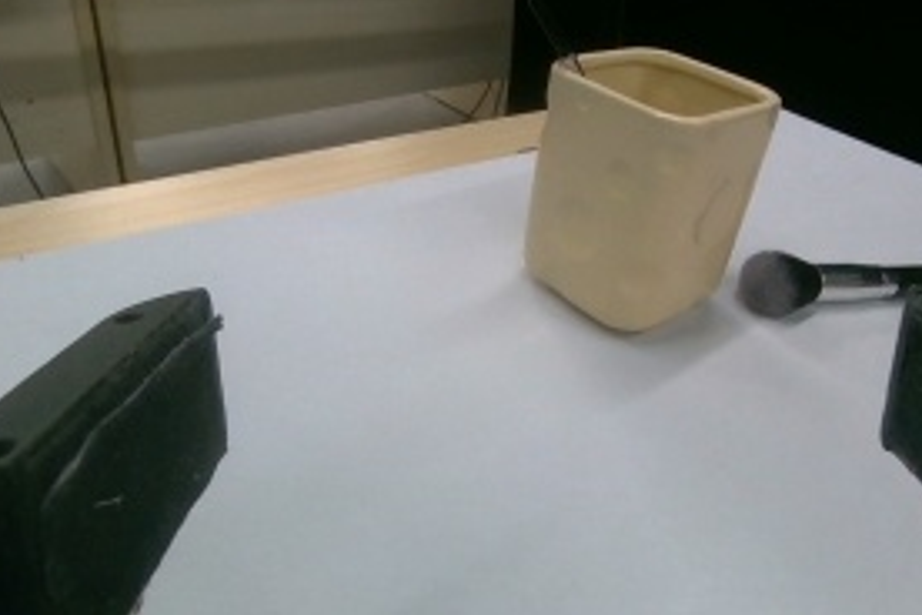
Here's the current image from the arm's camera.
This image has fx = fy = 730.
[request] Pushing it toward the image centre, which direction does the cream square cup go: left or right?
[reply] left
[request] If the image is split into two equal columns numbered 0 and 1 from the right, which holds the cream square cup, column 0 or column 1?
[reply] column 0
